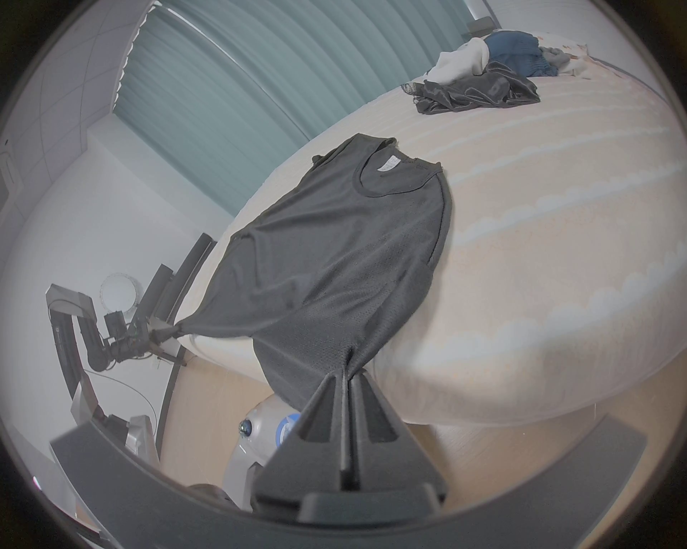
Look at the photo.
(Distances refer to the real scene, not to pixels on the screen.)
the point at (357,245) to the point at (293,228) straight line ... 15.3 centimeters
range the point at (492,167) to the point at (207,231) ... 281.1 centimeters
depth reading for the point at (225,426) ... 76.5 centimeters
distance from the point at (225,426) to the point at (204,228) ... 228.3 centimeters
the point at (293,228) distance to camera ... 28.8 centimeters
